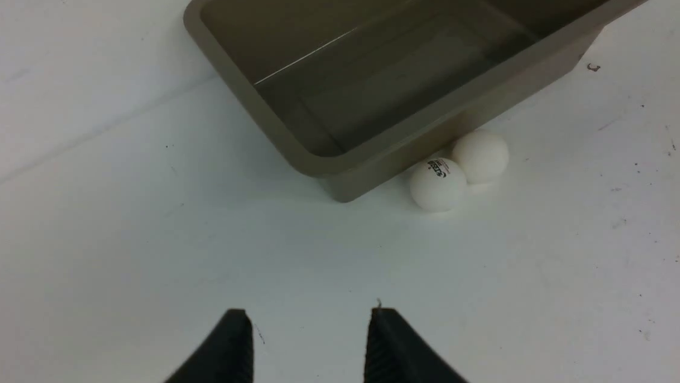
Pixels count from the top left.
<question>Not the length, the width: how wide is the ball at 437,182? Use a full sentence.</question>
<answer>Side to side, the width of the ball at 437,182 is about 0.039 m.</answer>
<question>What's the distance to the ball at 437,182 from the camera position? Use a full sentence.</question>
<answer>The z-distance from the camera to the ball at 437,182 is 0.384 m.</answer>
